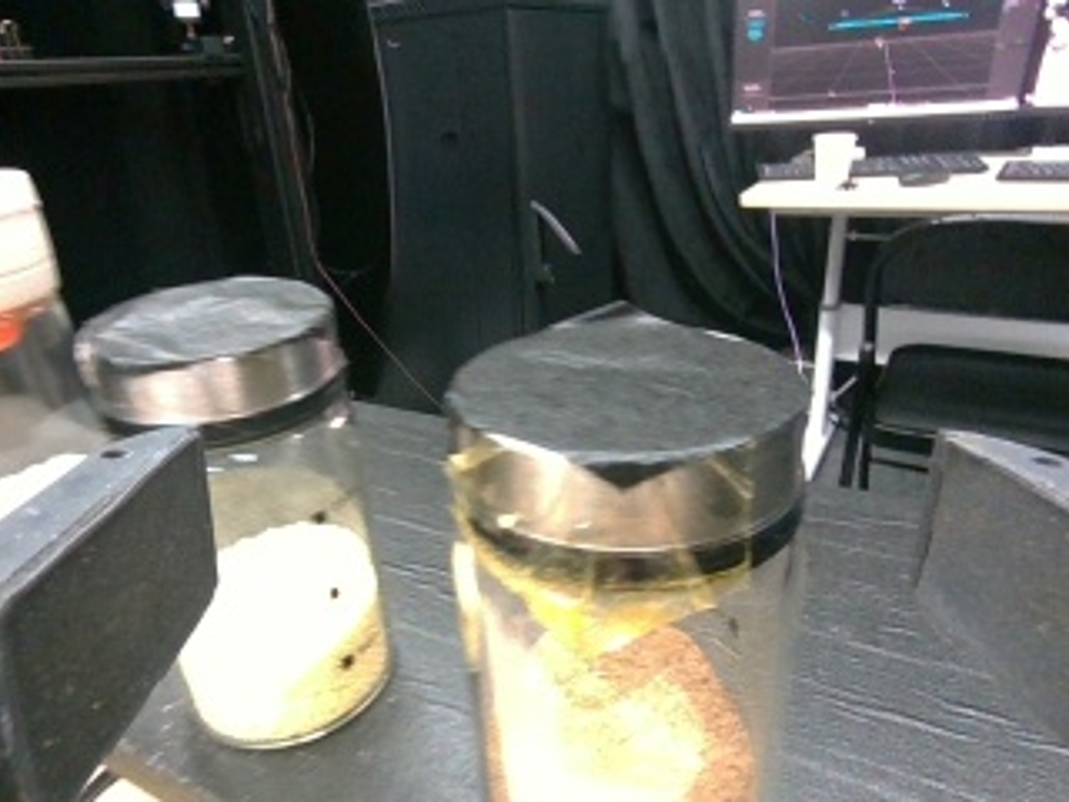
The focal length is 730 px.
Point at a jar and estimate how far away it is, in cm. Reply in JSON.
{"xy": [212, 355], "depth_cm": 14.1}
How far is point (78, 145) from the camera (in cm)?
124.4
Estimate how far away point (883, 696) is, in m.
0.183
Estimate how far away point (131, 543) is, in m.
0.073
